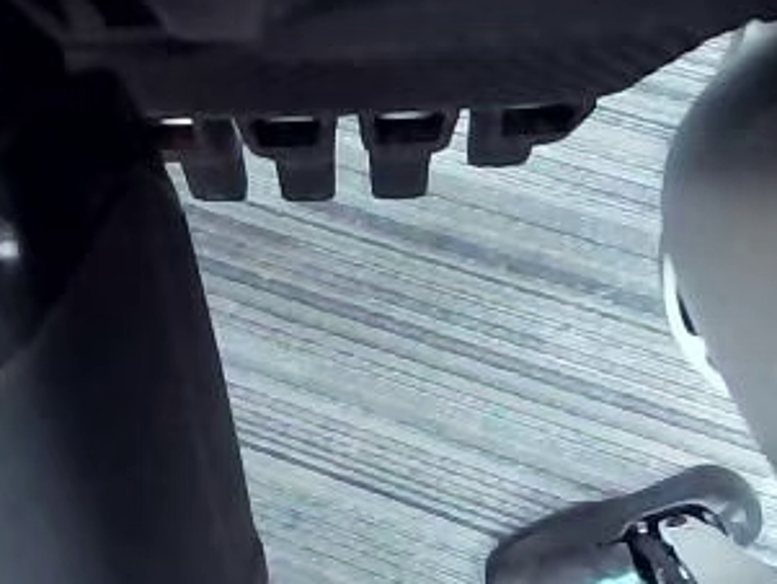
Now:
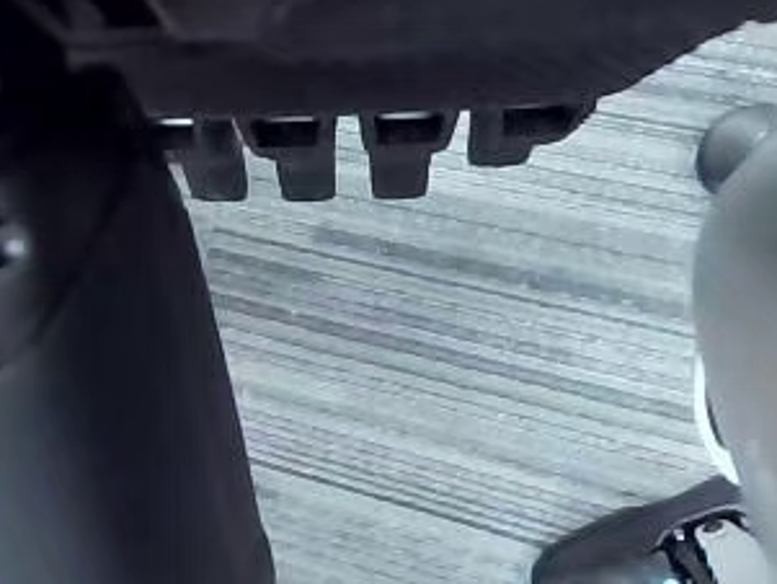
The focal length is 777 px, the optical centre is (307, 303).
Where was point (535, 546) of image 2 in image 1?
[492, 536]
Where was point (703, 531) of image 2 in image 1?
[666, 524]
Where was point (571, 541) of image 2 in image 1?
[528, 532]
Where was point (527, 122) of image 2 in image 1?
on the gripper
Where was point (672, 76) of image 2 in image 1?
[661, 75]
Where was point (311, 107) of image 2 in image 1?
on the gripper
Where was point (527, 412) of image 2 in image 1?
[495, 396]
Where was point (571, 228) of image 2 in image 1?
[553, 214]
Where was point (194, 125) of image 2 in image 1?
on the gripper
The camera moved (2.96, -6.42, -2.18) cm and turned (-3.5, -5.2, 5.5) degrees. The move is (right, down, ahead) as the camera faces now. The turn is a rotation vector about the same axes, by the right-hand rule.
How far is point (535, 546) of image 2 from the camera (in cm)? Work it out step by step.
Same point in image 1: (492, 536)
Lens distortion: small
Corrected for the turn = (492, 536) rotated by (3.5, 5.2, -5.5) degrees = (584, 468)
Parallax in y = 468 - 546 = -78 px
Pixels from centre = 468 - 303 = 165 px
Depth = (focal length * move down - pixels from centre * move ahead) / parallax = (777 * (-6.42) - 165 * (-2.18)) / (-78) = (-4988.34 - (-359.7)) / (-78) = -4628.64 / (-78) = 59.3 cm
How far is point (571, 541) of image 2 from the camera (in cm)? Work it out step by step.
Same point in image 1: (528, 532)
Lens distortion: small
Corrected for the turn = (528, 532) rotated by (3.5, 5.2, -5.5) degrees = (622, 462)
Parallax in y = 462 - 541 = -79 px
Pixels from centre = 462 - 303 = 159 px
Depth = (focal length * move down - pixels from centre * move ahead) / parallax = (777 * (-6.42) - 159 * (-2.18)) / (-79) = (-4988.34 - (-346.62)) / (-79) = -4641.72 / (-79) = 58.8 cm
